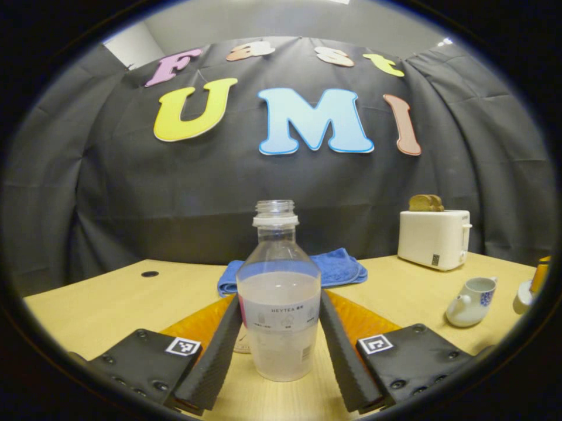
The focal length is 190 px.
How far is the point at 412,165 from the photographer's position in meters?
0.58

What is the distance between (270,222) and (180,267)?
1.918 ft

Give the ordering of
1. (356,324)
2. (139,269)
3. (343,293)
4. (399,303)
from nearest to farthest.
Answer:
(356,324)
(399,303)
(343,293)
(139,269)

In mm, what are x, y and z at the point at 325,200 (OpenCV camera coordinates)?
(139, -35, 574)

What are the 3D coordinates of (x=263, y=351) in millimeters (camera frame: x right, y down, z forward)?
(-13, 127, 107)

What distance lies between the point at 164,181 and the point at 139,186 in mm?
130

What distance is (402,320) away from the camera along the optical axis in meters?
0.21

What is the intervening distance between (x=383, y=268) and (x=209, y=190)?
605 millimetres

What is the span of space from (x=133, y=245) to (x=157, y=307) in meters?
0.47

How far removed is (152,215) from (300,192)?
1.770ft

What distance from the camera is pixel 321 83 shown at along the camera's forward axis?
0.58m

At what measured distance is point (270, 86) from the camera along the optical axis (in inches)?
22.94

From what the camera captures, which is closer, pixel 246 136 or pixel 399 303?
pixel 399 303

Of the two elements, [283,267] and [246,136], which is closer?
[283,267]

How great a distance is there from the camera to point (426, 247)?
395mm

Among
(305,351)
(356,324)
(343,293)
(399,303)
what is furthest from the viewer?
(343,293)

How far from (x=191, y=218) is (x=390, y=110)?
92.7 cm

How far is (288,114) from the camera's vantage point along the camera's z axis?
57.5cm

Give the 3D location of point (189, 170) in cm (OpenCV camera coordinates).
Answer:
(-31.1, -15.8, 57.4)

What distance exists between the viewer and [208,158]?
0.57 m

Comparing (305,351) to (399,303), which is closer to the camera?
(305,351)

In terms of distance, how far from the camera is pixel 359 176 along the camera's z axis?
1.882 ft

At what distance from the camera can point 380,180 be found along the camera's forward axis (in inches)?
22.68
